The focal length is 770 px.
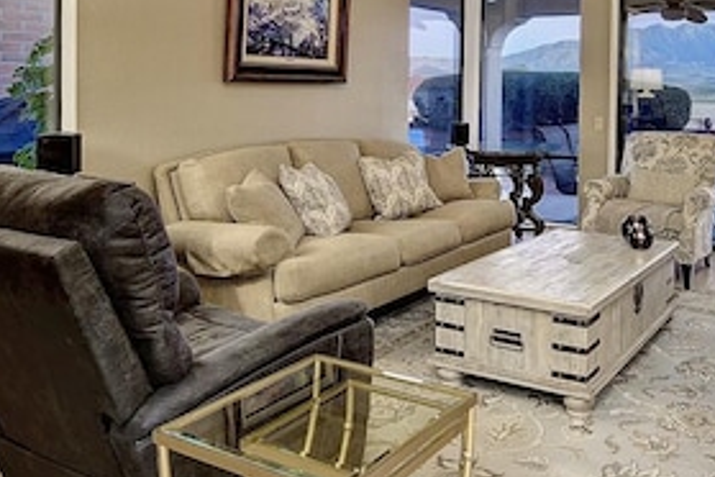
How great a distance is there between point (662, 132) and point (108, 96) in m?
4.00

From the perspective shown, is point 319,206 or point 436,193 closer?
point 319,206

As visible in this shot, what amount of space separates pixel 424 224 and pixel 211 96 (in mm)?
1422

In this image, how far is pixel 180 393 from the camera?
1.91m

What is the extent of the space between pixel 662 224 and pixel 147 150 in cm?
316

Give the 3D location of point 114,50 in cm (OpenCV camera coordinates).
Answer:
(-117, -94, 388)

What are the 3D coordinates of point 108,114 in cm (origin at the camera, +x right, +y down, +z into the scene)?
(-119, -63, 390)

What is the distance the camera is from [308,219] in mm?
4216

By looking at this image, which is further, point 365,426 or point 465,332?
point 465,332

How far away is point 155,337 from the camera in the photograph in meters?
1.88

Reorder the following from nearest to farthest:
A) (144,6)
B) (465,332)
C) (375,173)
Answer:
(465,332) < (144,6) < (375,173)

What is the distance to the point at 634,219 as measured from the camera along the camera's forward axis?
12.8 ft

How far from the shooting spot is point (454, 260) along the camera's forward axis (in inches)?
186

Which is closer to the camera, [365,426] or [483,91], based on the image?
[365,426]

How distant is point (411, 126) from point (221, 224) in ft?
9.48

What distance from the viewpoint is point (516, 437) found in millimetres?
2906

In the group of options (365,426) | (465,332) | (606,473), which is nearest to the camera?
(365,426)

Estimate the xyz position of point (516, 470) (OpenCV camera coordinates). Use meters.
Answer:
(0.55, 0.77, 2.67)

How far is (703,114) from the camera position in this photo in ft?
19.4

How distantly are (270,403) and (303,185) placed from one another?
7.94 feet

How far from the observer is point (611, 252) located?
3828 mm

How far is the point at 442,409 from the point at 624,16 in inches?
208

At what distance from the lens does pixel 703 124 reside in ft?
19.4
